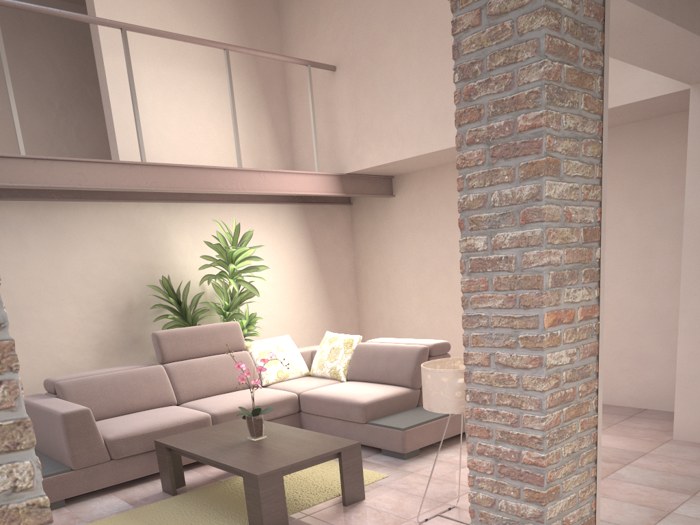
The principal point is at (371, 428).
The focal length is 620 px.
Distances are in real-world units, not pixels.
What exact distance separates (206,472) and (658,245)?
3847 millimetres

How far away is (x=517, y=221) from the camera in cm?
231

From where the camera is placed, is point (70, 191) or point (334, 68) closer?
point (70, 191)

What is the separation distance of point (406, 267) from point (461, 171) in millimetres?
4396

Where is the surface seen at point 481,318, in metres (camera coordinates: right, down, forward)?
(0.45, -0.44, 2.52)

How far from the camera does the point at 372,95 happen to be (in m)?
5.70

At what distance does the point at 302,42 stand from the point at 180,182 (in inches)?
92.2

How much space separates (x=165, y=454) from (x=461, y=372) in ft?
6.75

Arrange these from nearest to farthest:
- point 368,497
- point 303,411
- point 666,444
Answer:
point 368,497 < point 666,444 < point 303,411

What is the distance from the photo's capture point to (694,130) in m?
3.80

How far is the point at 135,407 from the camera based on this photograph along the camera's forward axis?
15.2 ft

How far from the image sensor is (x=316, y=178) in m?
5.97

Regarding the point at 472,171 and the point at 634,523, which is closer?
the point at 472,171

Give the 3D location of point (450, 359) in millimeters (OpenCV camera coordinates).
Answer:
(404, -348, 3160)

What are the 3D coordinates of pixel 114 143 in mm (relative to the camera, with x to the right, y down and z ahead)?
(-2271, -2516, 5486)

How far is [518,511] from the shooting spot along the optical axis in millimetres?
2605

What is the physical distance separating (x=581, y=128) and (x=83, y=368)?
15.0 feet

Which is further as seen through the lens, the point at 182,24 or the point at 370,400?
the point at 182,24

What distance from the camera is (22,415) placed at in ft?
3.79

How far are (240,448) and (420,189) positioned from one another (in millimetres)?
3997

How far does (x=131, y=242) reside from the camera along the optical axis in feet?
18.2

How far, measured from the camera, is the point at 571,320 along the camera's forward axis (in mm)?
2441

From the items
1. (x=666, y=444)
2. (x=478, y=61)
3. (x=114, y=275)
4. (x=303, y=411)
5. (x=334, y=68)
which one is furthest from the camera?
(x=334, y=68)
